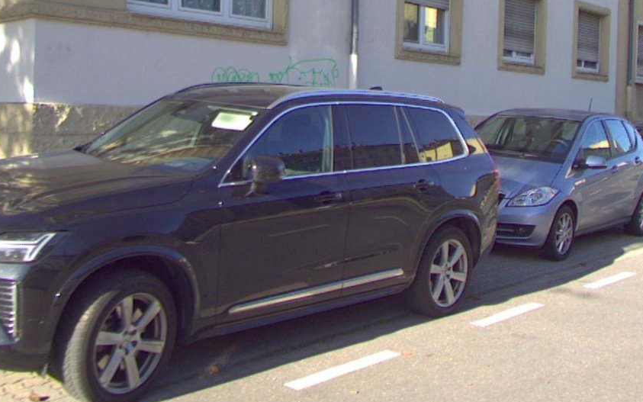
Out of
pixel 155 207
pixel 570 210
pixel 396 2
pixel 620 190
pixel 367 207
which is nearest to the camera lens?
pixel 155 207

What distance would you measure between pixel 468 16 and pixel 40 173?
11.7 m

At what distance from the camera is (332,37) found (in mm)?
11700

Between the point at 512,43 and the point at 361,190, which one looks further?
the point at 512,43

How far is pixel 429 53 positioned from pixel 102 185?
1034 centimetres

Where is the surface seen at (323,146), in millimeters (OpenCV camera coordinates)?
(7, -372, 5414)

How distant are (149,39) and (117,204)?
219 inches

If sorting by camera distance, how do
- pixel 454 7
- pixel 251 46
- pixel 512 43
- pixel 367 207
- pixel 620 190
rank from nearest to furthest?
1. pixel 367 207
2. pixel 620 190
3. pixel 251 46
4. pixel 454 7
5. pixel 512 43

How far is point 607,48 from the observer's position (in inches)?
764

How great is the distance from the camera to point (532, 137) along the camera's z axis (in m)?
9.37

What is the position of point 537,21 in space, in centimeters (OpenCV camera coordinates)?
(468, -378, 1679)

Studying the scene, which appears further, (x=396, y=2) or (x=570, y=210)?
(x=396, y=2)

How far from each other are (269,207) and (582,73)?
15.4 metres

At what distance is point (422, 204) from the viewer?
591 cm

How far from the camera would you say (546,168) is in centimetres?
865

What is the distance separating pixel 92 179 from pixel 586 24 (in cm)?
1638

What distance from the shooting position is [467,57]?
14662mm

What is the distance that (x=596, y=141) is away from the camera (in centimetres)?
930

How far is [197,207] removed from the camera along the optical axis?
4279 millimetres

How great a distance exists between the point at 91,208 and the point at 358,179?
6.45 ft

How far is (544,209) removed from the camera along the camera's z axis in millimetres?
8328

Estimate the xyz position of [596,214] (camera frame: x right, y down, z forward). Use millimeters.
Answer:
(3194, 132, 9318)
